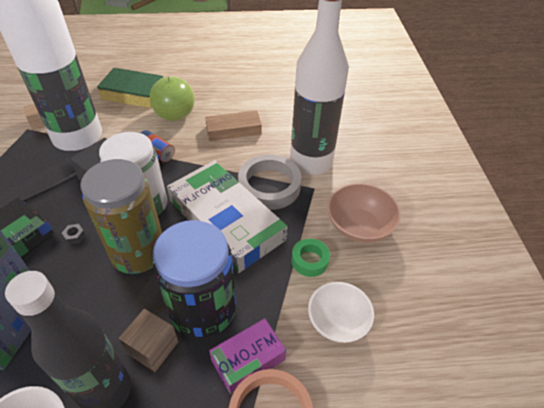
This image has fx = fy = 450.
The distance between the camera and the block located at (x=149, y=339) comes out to 0.514 meters.
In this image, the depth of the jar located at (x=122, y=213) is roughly 0.523 meters.
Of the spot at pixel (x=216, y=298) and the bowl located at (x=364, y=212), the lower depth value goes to the spot at pixel (x=216, y=298).
